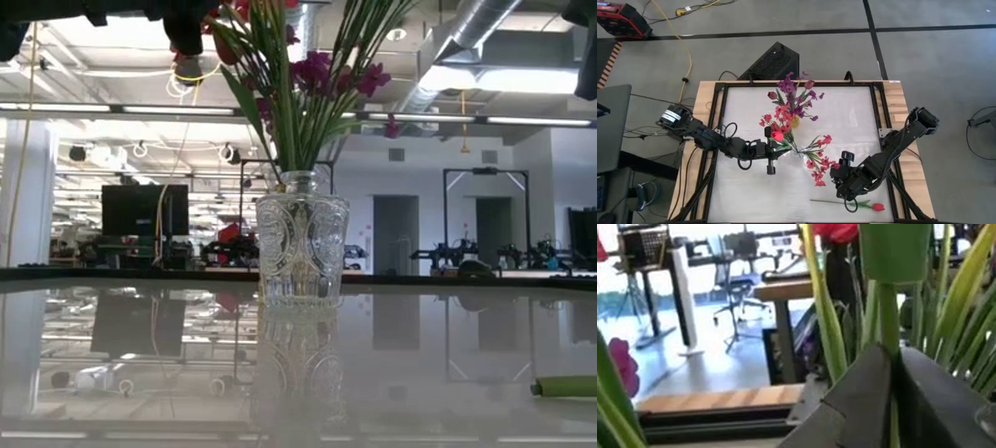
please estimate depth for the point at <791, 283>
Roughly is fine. 2.0 m
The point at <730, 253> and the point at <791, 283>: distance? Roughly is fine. 2.1 m
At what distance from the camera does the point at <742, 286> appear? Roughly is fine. 4.0 m
